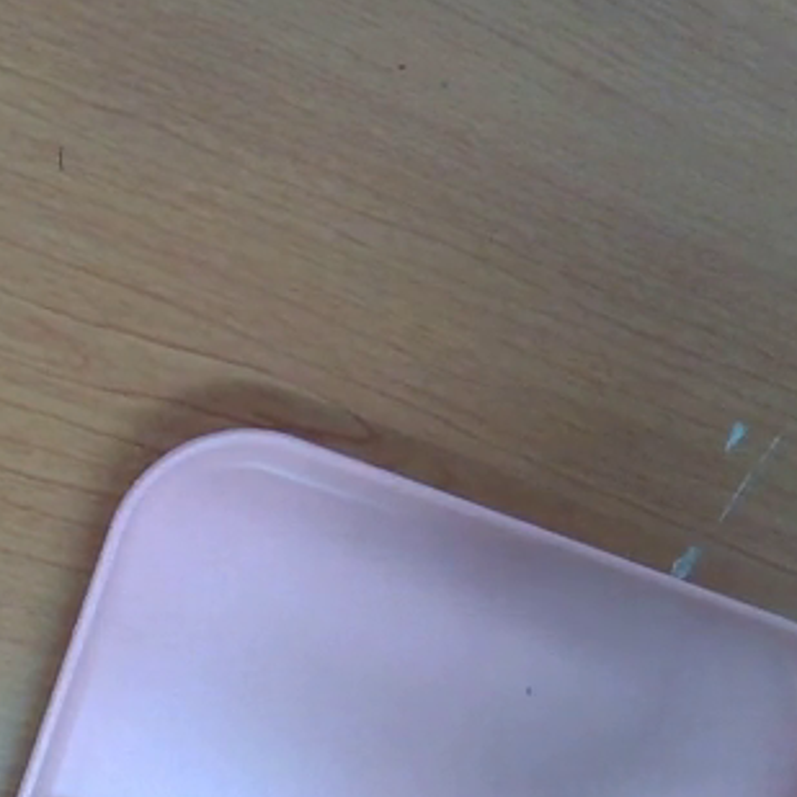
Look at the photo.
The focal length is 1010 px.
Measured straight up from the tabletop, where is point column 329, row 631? Roughly 0.0in.
